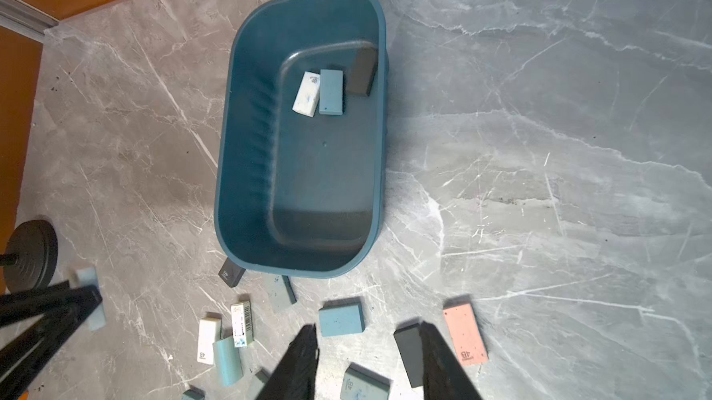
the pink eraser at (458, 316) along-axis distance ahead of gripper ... 4.0 inches
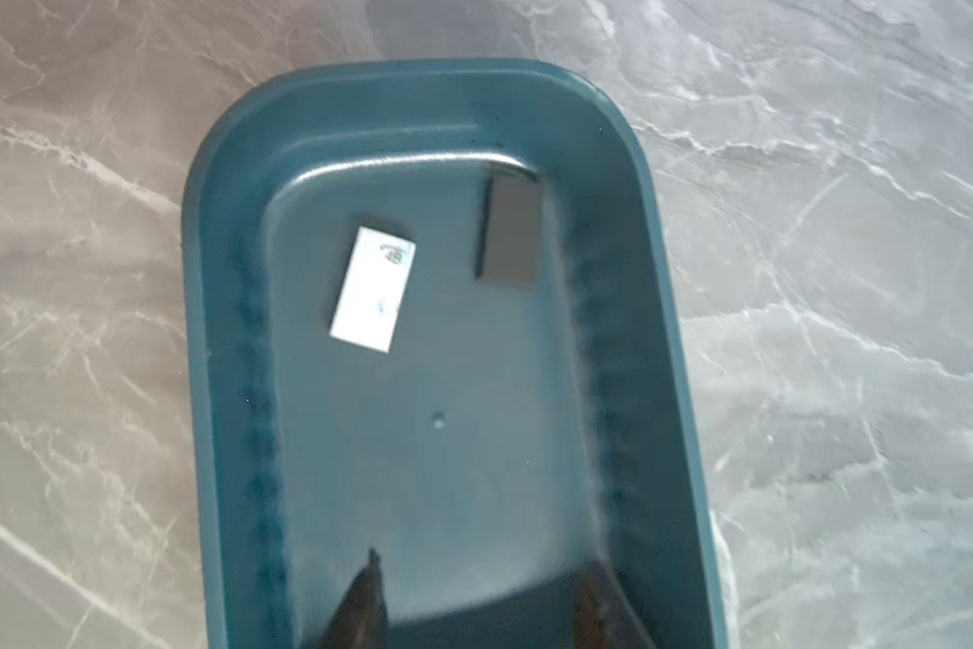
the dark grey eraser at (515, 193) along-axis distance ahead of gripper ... 7.6 inches
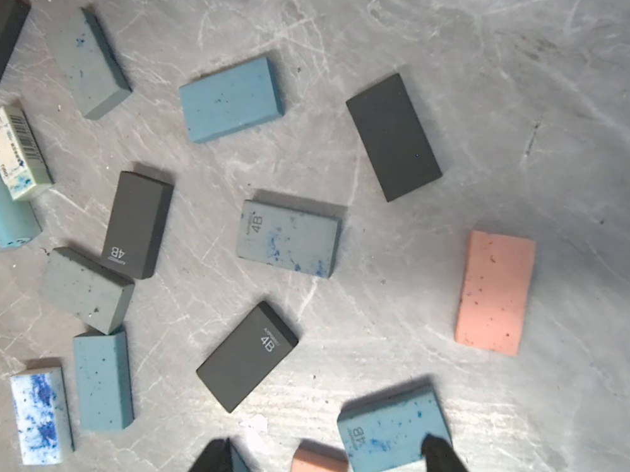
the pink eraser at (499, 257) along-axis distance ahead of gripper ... 3.3 inches
